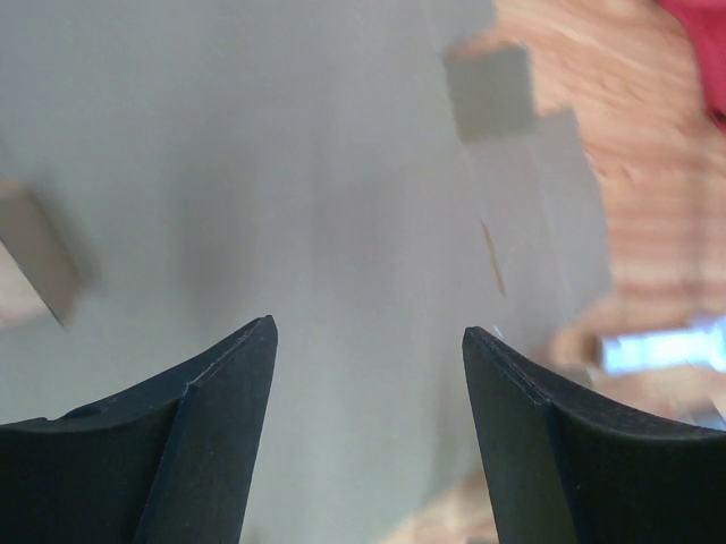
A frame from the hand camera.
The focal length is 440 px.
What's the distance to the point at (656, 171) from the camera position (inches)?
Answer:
Looks like 16.9 inches.
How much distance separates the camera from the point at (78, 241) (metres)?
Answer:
0.225 metres or so.
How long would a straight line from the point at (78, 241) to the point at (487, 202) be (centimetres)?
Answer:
My estimate is 26.8 centimetres.
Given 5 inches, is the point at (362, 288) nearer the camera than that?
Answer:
no
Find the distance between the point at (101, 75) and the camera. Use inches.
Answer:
Around 8.8 inches.
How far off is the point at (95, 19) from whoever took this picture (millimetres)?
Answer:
I'd estimate 220 millimetres.
